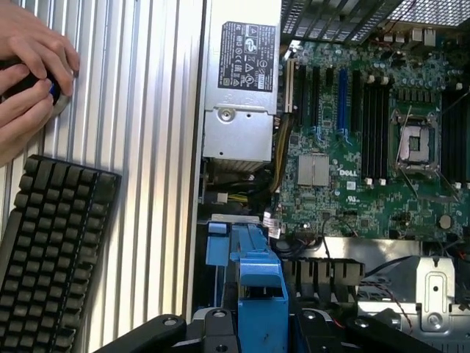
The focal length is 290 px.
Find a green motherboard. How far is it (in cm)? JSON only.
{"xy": [395, 202], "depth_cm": 41.8}
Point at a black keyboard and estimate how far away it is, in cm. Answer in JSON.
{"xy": [57, 223], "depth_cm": 37.0}
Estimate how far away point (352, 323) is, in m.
0.09
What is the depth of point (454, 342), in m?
0.33
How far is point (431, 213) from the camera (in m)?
0.42
